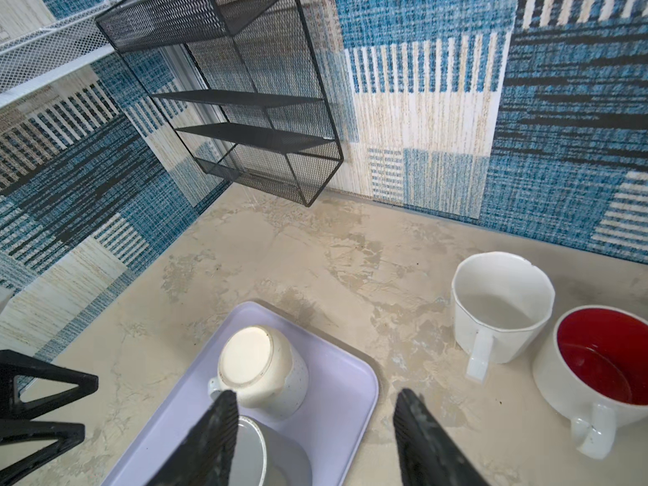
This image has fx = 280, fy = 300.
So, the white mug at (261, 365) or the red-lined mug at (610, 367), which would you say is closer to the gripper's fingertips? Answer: the white mug
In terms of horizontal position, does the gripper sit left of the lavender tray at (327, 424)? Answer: yes
